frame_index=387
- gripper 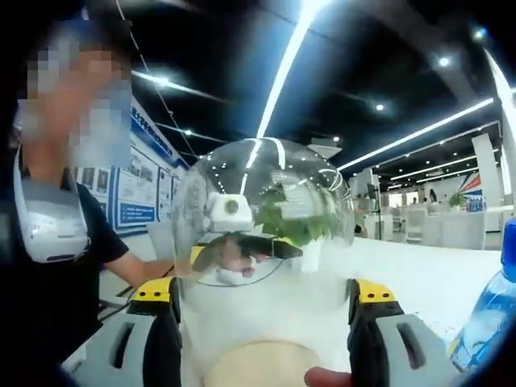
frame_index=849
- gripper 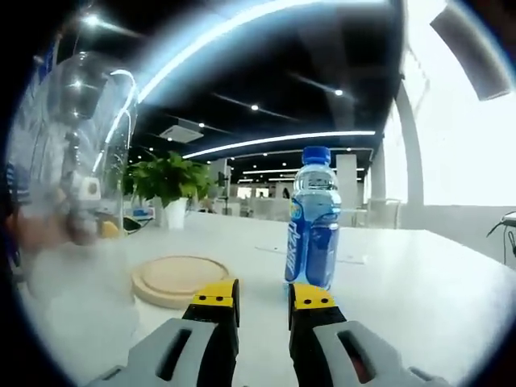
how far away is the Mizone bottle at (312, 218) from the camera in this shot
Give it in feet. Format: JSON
{"answer_ft": 0.6}
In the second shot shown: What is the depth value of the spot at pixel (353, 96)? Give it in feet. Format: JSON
{"answer_ft": 8.0}
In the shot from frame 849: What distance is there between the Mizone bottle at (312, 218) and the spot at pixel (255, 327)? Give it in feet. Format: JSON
{"answer_ft": 0.5}
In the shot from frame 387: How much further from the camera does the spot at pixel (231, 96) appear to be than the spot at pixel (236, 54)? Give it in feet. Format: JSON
{"answer_ft": 2.8}
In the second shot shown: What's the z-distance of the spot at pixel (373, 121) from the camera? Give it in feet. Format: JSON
{"answer_ft": 9.9}
